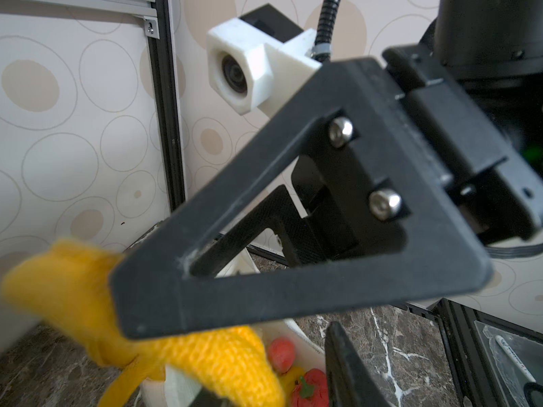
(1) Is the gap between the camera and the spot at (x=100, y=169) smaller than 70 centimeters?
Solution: yes
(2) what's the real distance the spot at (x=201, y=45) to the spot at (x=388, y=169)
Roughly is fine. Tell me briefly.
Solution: Somewhere around 50 centimeters.
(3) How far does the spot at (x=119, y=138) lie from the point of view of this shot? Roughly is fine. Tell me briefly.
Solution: Depth: 46 centimeters.
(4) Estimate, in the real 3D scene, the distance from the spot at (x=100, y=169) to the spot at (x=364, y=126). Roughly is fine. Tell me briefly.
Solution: It comes to 51 centimeters.
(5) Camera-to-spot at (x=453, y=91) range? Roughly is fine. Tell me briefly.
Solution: That's 6 centimeters.
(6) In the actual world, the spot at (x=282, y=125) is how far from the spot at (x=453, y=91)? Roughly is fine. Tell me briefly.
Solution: Approximately 5 centimeters.
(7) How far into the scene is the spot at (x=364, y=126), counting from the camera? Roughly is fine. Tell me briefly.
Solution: I'd say 6 centimeters.
